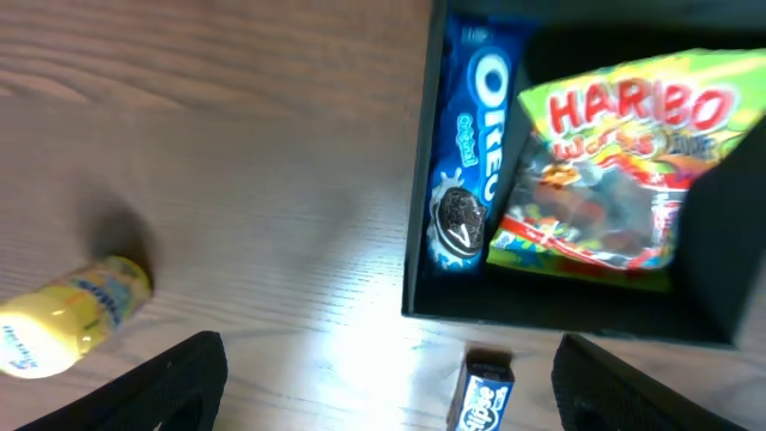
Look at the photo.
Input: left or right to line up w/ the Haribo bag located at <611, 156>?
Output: right
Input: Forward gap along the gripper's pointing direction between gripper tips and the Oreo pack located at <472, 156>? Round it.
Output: Approximately 16cm.
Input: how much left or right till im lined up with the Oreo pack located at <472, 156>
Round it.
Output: 5cm right, roughly.
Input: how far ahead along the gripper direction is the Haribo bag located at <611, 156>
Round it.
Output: 16cm in the pointing direction.
